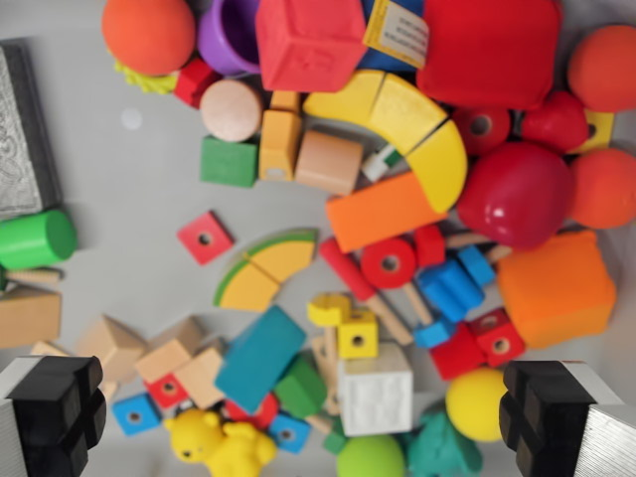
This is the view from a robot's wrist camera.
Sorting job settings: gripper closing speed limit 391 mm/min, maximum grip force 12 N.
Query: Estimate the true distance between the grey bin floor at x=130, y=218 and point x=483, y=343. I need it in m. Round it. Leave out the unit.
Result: 0.30
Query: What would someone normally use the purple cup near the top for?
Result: Holding a drink
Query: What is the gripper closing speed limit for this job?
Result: 391 mm/min
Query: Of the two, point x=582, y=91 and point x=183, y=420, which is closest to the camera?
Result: point x=582, y=91
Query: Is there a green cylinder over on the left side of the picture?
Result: Yes, a bright green cylinder lies at the left side.
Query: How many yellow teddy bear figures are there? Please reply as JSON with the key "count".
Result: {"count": 1}
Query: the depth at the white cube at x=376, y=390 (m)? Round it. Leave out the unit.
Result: 0.42
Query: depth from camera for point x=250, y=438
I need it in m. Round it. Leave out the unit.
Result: 0.45
